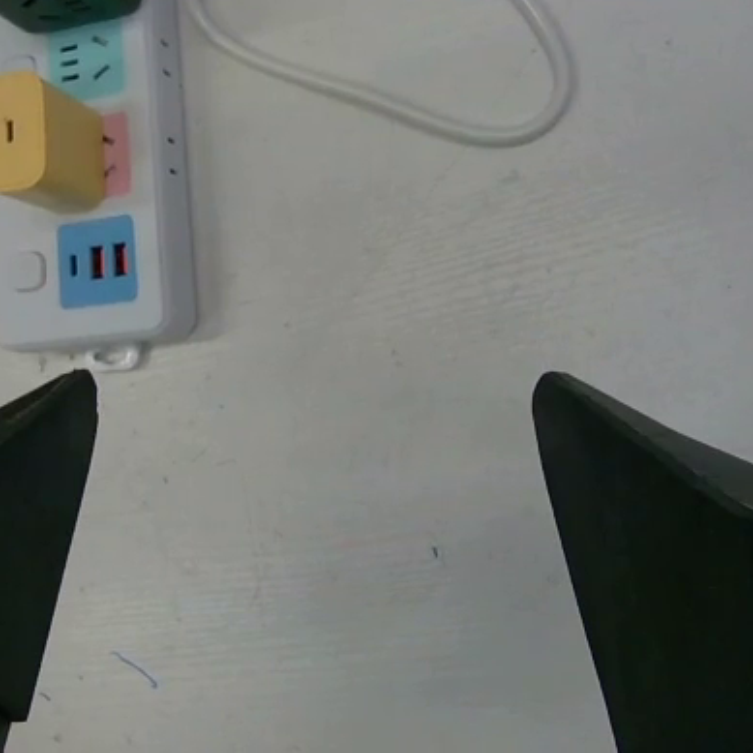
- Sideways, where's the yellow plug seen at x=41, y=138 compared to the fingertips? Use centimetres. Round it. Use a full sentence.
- Measured left/right from the fingertips, the yellow plug seen at x=41, y=138 sits 9 centimetres left.
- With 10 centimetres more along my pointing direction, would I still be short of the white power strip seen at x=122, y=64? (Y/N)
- Y
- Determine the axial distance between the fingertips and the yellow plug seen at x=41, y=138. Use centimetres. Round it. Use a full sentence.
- Depth-wise, along the approach, the yellow plug seen at x=41, y=138 lies in front of the fingers by 13 centimetres.
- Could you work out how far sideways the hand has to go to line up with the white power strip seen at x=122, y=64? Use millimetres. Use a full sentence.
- With respect to the gripper tips, the lateral displacement of the white power strip seen at x=122, y=64 is 78 millimetres left.
